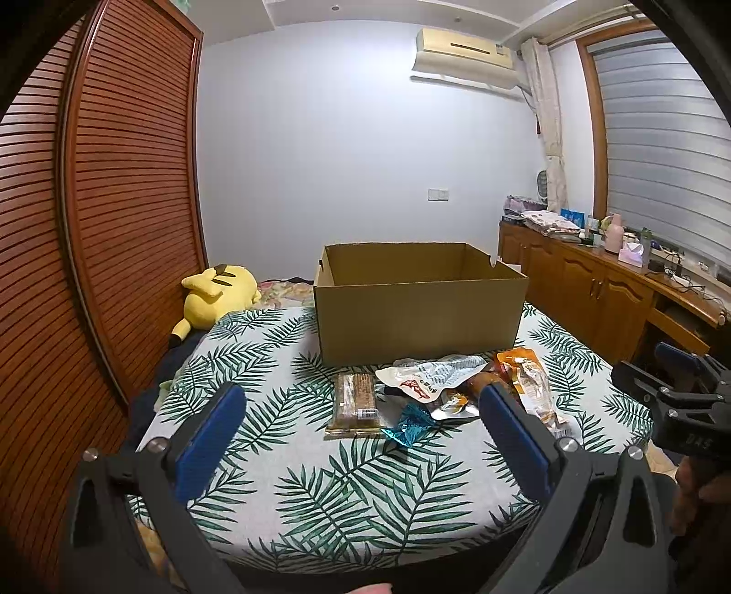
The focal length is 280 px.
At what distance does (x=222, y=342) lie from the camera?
452 millimetres

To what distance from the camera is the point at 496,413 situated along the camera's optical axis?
9.4 centimetres

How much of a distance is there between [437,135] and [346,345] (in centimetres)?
211.5

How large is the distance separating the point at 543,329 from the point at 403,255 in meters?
0.323

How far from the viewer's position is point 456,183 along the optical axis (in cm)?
204.0

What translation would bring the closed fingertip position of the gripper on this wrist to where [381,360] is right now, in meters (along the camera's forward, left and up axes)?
(0.262, -0.026, -0.047)

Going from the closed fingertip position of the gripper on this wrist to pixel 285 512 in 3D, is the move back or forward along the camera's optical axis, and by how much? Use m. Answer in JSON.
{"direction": "forward", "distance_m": 0.054}

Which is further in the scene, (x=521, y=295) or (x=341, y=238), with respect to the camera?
(x=341, y=238)

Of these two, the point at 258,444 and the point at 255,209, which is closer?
the point at 258,444

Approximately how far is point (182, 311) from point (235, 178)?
4.544 ft

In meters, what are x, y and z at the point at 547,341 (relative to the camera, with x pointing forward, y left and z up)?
(0.423, -0.329, -0.068)

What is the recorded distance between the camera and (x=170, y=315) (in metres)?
0.847

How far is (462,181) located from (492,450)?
2.233 meters

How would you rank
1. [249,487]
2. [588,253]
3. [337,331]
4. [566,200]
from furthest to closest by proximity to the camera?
[566,200] > [588,253] > [337,331] > [249,487]

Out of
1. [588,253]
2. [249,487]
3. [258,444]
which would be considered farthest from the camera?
[588,253]

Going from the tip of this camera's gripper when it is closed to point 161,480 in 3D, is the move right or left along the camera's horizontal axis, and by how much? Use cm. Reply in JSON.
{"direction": "left", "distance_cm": 5.2}

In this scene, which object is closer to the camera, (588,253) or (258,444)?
(258,444)

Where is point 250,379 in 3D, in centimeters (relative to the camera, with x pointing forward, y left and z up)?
(36.3, 16.0, -10.6)

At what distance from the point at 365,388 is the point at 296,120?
6.858 feet

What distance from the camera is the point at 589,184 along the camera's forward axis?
1.409 meters

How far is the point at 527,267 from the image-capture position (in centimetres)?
185.9

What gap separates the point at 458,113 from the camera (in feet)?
5.889

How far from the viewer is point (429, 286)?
346 mm

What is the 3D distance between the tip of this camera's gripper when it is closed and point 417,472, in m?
0.167

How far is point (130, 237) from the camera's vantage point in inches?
24.26

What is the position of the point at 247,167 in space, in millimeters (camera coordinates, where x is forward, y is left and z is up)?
(1832, 884, 1035)

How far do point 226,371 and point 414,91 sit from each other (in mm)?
2280
